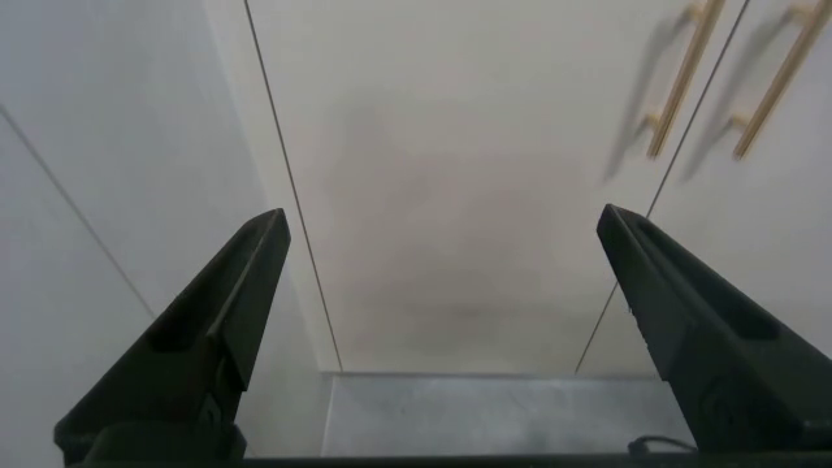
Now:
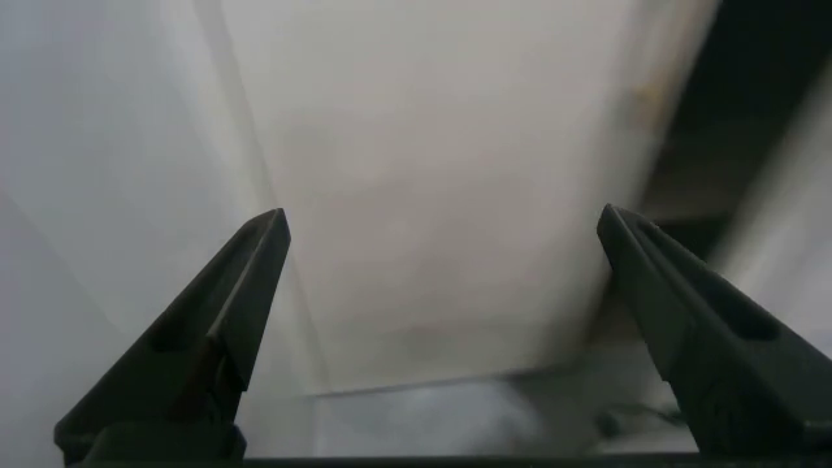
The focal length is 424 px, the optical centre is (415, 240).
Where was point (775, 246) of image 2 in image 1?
[797, 287]
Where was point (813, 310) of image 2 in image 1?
out of view
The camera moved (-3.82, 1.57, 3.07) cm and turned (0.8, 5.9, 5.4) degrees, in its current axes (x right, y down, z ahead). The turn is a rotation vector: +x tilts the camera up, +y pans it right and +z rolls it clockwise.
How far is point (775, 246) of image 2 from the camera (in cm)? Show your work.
Match in image 1: (797, 287)
Lens distortion: small
With the camera's turn undone = (797, 287) rotated by (-0.8, -5.9, -5.4) degrees = (727, 258)
Shift in x = 727 - 775 = -48 px
Pixels from centre = 727 - 415 = 312 px
Depth = (focal length * move right - pixels from centre * move ahead) / shift = (424 * (-3.82) - 312 * 3.07) / (-48) = (-1619.68 - 957.84) / (-48) = -2577.52 / (-48) = 53.7 cm
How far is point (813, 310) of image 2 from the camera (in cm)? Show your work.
Match in image 1: out of view, so can't triangulate
Estimated depth: about 67.3 cm
